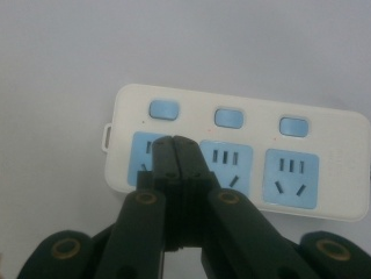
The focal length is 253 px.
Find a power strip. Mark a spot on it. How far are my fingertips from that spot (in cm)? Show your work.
Where the fingertips would meet: at (170, 154), depth ~ 11.2 cm
Power strip: at (311, 169), depth ~ 15.7 cm
Forward = object depth - fingertip depth = 15.7 - 11.2 = 4.5 cm
Right of the fingertips ~ 9.2 cm
Down from the fingertips ~ 1.2 cm
Straight-line distance = sqrt(forward**2 + right**2 + down**2) = sqrt(4.5**2 + 9.2**2 + 1.2**2) = 10.3 cm
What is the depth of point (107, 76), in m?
0.197
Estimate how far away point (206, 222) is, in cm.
7.4
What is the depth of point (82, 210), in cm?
18.5
